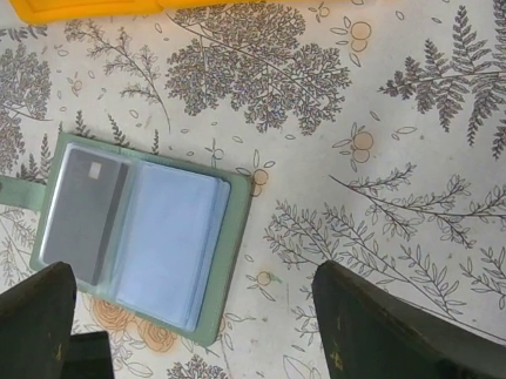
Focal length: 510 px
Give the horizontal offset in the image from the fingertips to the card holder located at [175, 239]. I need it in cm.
Left by 1.2 cm.

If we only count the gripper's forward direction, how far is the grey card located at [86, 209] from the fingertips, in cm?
14.3 cm.

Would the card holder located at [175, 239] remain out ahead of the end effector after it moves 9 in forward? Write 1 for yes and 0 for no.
0

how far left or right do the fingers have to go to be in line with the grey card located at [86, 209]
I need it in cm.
Left by 7.5 cm.

